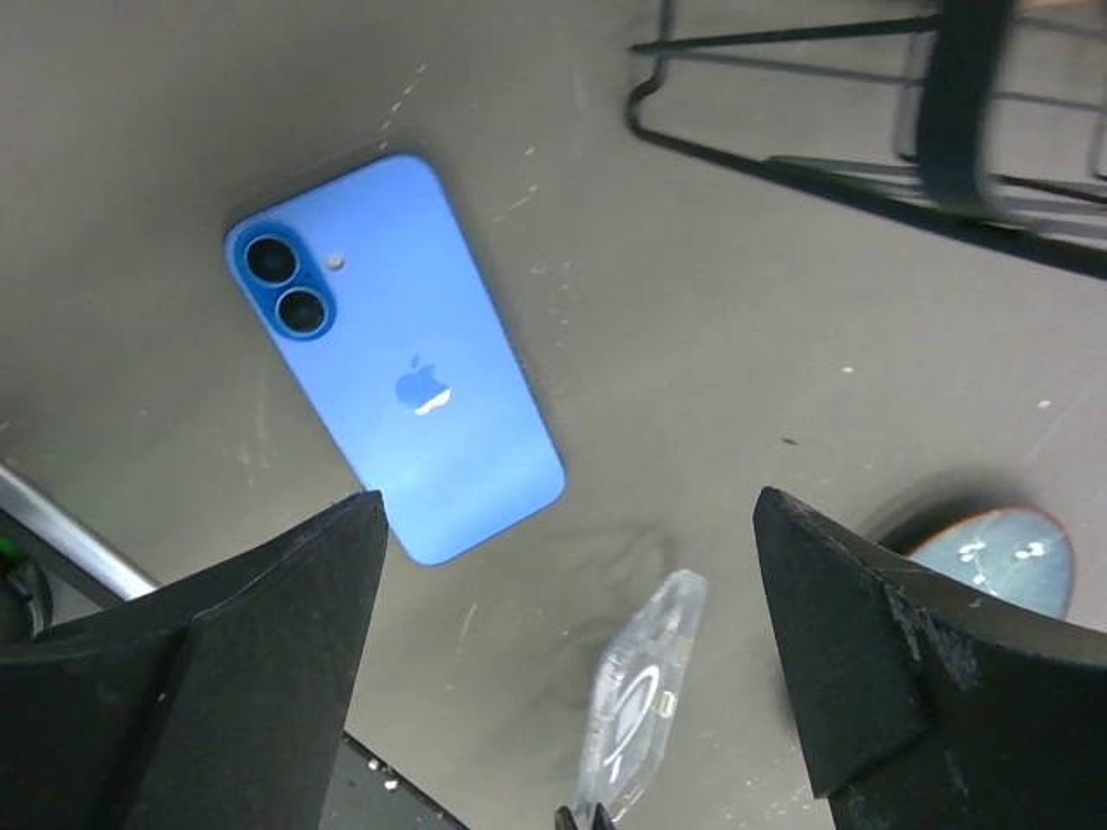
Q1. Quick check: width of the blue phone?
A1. About 7.0 cm

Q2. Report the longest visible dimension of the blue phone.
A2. About 14.3 cm

